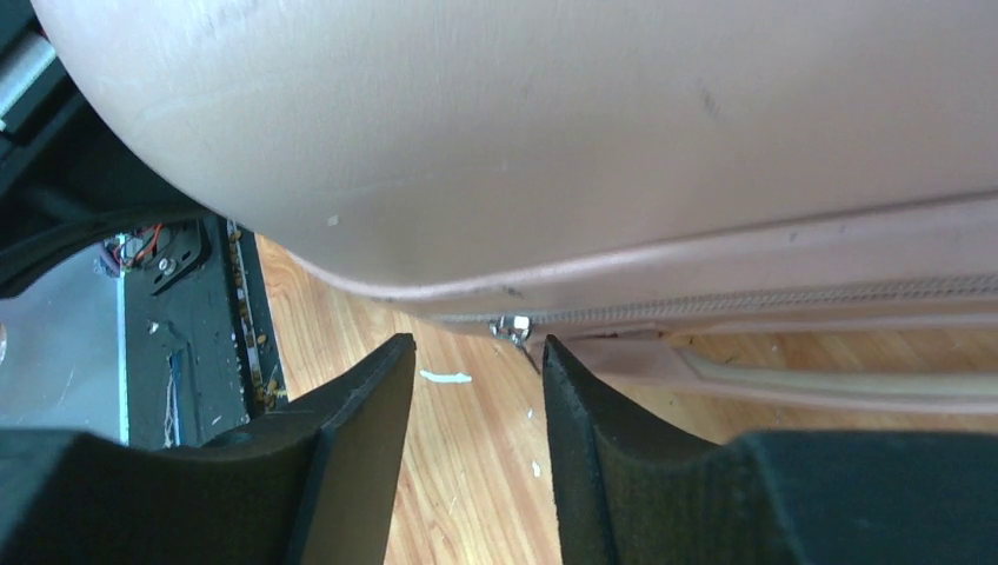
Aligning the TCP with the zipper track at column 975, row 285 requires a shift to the right.
